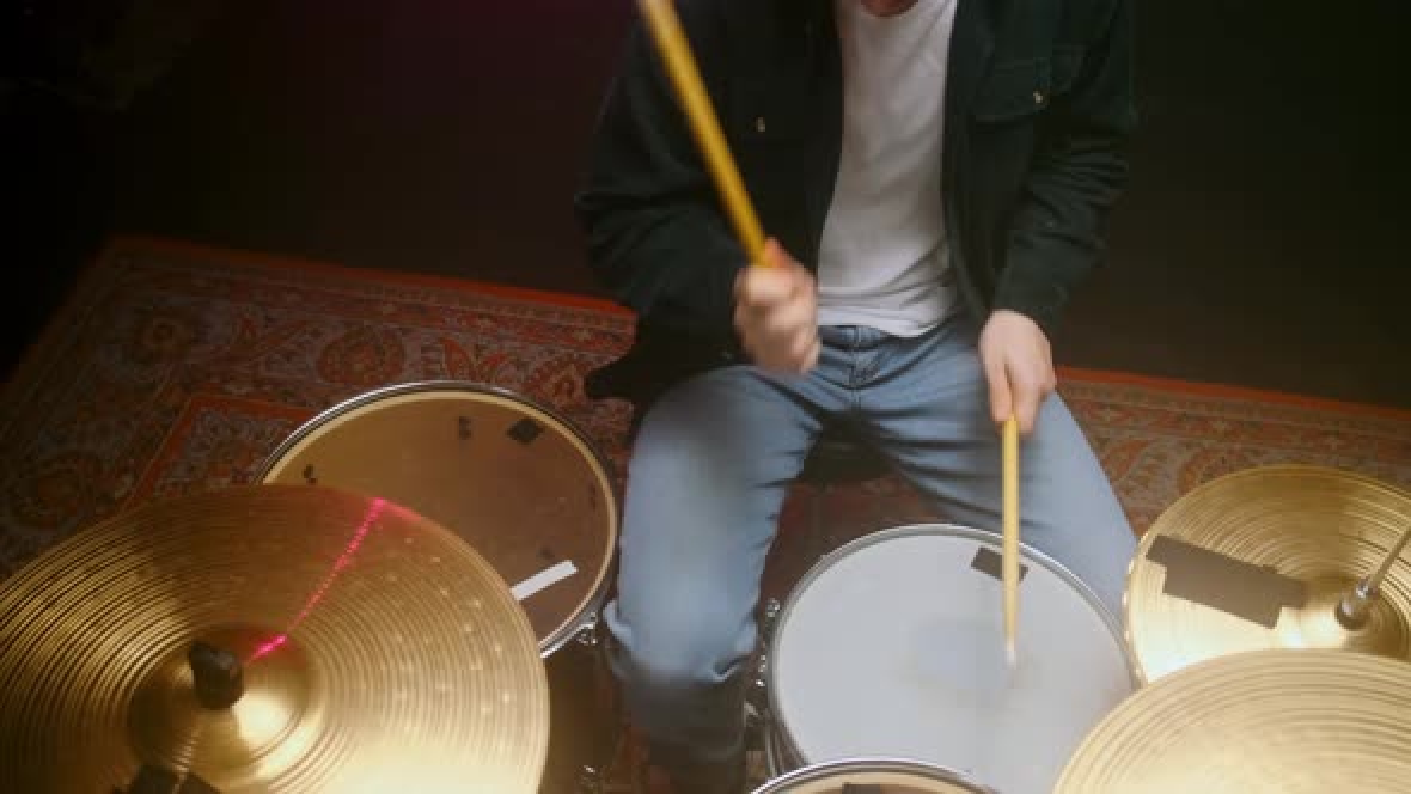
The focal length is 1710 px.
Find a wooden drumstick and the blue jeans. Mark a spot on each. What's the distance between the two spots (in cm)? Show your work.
Wooden drumstick: at (1010, 536), depth ≈ 166.8 cm
Blue jeans: at (749, 479), depth ≈ 183.1 cm
Offset across the image ≈ 25.5 cm
Depth offset = 183.1 − 166.8 = 16.3 cm
Total distance = √(offset across the image² + depth offset²) = √(25.5² + 16.3²) = 30.3 cm
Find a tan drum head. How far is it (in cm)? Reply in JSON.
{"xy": [474, 486], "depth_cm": 185.8}
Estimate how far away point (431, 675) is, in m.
1.476
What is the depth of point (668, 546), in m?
1.769
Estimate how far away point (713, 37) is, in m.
1.766
